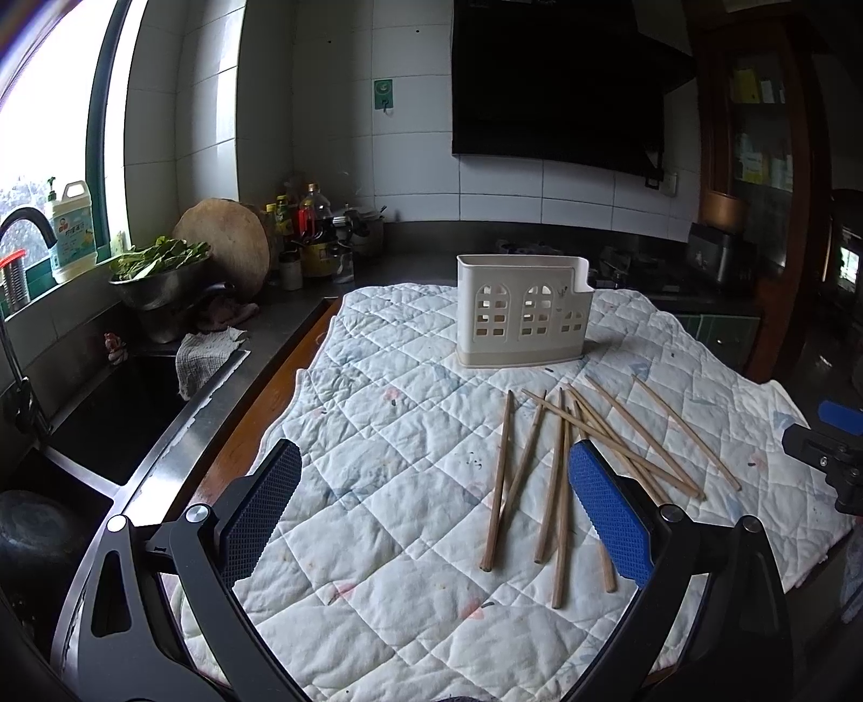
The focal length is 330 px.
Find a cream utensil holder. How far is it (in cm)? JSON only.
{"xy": [521, 310], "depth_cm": 41.3}
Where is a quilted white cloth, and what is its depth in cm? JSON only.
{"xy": [389, 485], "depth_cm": 27.6}
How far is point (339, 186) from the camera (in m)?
1.135
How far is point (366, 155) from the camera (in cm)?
108.0
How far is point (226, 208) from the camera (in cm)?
63.0
